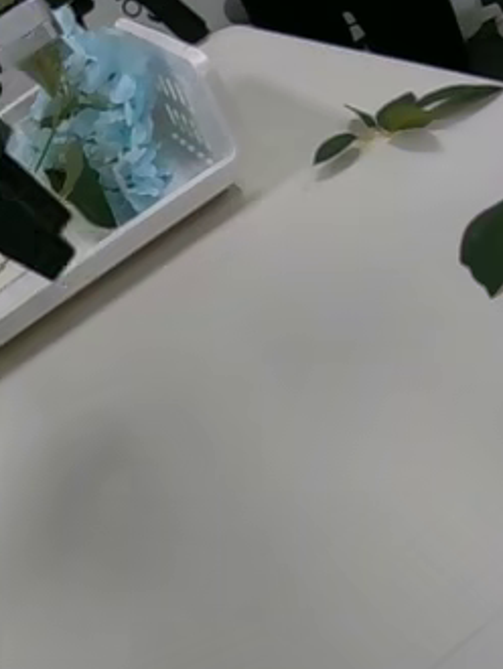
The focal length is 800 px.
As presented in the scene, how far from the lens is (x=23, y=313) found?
0.672 m

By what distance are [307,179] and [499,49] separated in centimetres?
180.4

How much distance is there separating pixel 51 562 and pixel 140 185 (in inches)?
15.06

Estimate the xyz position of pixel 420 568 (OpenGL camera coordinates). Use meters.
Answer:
(0.080, -0.111, -0.377)

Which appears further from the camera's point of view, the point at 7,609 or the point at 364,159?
the point at 364,159

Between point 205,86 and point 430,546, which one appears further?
point 205,86

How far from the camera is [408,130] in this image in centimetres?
67.1

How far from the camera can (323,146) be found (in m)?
0.686

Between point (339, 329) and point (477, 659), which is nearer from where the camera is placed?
point (477, 659)

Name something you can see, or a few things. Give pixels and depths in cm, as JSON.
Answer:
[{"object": "white bench", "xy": [293, 526], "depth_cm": 42.7}, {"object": "leaf sprig", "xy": [402, 114], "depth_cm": 67.1}, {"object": "blue flowers", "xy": [108, 130], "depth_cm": 75.9}]

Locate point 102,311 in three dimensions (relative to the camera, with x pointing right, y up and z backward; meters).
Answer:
(-0.128, 0.020, -0.684)

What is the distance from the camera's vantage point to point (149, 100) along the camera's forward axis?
30.59 inches

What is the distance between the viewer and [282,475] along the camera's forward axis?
457mm

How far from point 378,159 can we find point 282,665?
0.424 m

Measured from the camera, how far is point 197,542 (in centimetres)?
45.0

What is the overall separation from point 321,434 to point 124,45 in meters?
0.472

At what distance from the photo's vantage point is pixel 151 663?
40.2 centimetres

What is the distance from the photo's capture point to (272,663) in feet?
1.226
